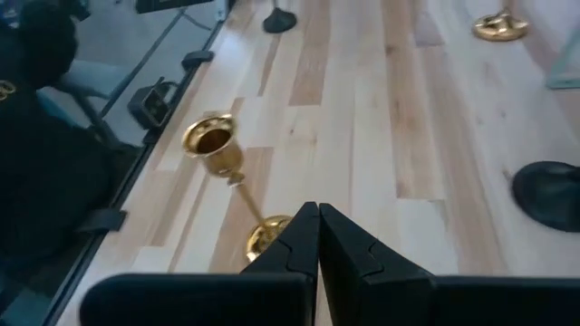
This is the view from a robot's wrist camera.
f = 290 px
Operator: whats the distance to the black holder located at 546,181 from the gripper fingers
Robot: I estimate 24.5 cm.
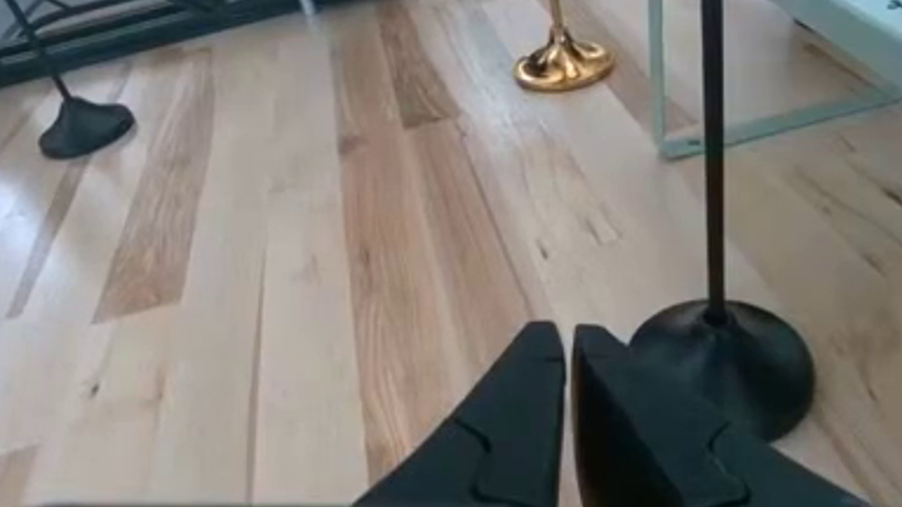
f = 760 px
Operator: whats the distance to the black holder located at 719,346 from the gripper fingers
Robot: I estimate 17.0 cm.
